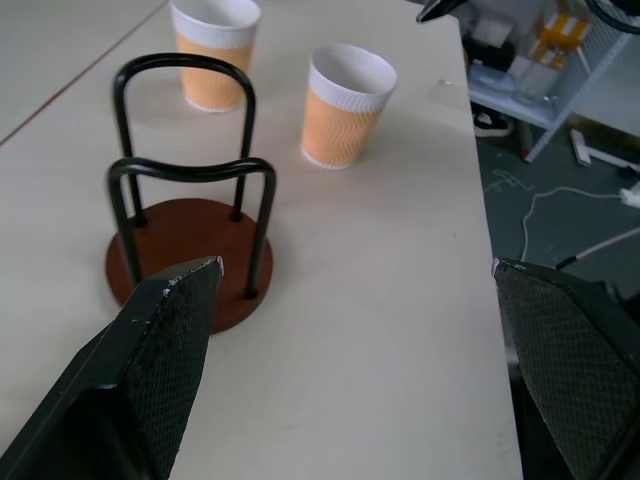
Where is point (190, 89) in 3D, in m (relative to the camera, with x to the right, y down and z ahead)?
(-0.110, -0.129, 0.333)

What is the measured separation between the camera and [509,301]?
0.094 m

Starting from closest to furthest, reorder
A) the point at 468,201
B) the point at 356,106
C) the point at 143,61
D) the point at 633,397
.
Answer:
the point at 633,397 → the point at 143,61 → the point at 356,106 → the point at 468,201

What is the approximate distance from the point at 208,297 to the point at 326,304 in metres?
0.170

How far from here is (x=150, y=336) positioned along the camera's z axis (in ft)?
0.209

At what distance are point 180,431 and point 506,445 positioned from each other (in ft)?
0.727

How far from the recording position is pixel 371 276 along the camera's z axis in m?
0.278

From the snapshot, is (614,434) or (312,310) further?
(312,310)

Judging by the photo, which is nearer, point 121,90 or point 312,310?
point 121,90

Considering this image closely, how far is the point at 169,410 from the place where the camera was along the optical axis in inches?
2.74

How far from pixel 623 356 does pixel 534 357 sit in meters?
0.024

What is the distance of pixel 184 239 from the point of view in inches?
9.72

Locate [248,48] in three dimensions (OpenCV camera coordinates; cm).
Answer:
(-5.8, -15.8, 32.0)

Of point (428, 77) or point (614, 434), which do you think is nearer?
point (614, 434)

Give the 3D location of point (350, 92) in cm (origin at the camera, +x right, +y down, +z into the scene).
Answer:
(2.2, -10.6, 27.9)

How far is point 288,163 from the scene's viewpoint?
0.331 meters

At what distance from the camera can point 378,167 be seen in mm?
355

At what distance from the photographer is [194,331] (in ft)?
0.267

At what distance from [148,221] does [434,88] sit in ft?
1.236

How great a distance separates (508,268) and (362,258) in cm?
19.2

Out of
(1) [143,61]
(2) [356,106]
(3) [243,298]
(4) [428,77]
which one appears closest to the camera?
(1) [143,61]

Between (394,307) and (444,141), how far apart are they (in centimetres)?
22.0

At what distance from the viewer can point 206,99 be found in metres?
0.334
